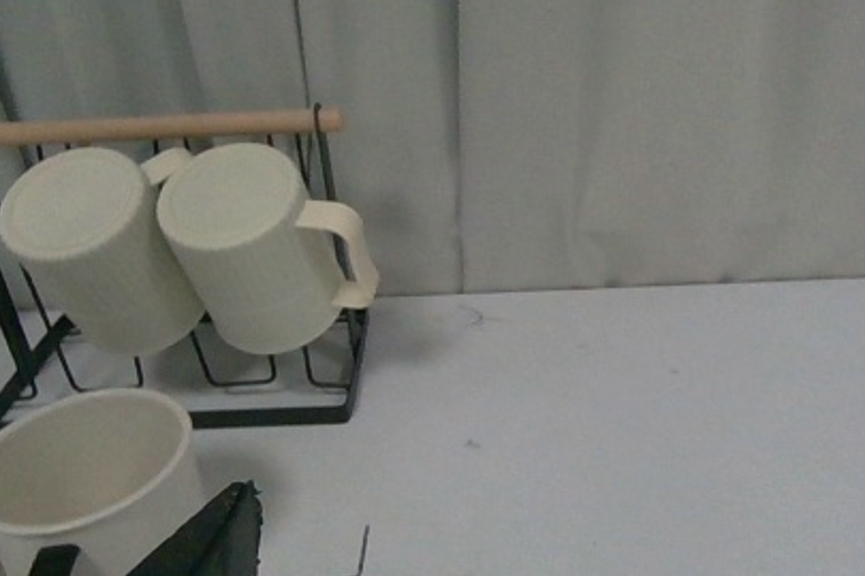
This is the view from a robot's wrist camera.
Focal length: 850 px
Is the cup at <248, 233> small enough across to fit a 4 cm opening? Write 1 for yes and 0 for no. Answer: 0
At what distance from the camera does the cup at <248, 233> appear in centimeters? Answer: That's 42.3 cm.
